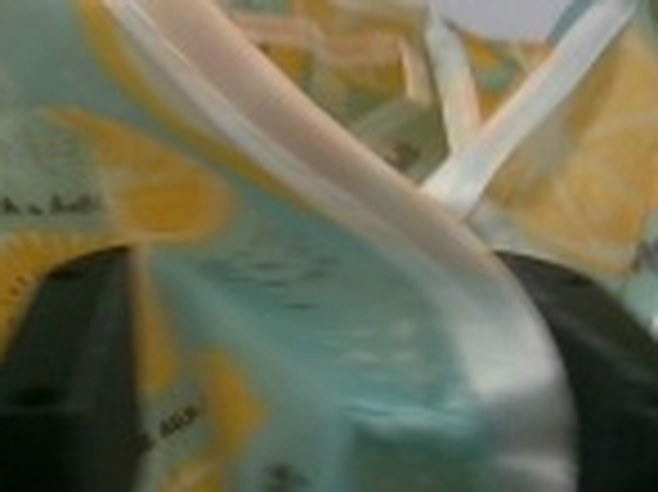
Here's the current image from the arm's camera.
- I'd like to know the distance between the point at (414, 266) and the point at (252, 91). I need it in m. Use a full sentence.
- Between the point at (414, 266) and the point at (252, 91), the distance is 0.022 m.
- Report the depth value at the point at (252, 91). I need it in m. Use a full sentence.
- The distance between the lens and the point at (252, 91) is 0.091 m.
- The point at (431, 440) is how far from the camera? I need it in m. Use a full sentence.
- Measured from the camera, the point at (431, 440) is 0.083 m away.
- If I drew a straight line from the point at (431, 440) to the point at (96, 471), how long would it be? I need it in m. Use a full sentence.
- The estimated distance from the point at (96, 471) to the point at (431, 440) is 0.028 m.
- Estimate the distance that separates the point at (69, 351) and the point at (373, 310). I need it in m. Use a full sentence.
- Measured point to point, the point at (69, 351) and the point at (373, 310) are 0.028 m apart.
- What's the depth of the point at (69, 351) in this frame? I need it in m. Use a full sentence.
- The image puts the point at (69, 351) at a depth of 0.084 m.
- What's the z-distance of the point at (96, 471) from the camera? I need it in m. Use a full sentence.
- Measured from the camera, the point at (96, 471) is 0.078 m away.
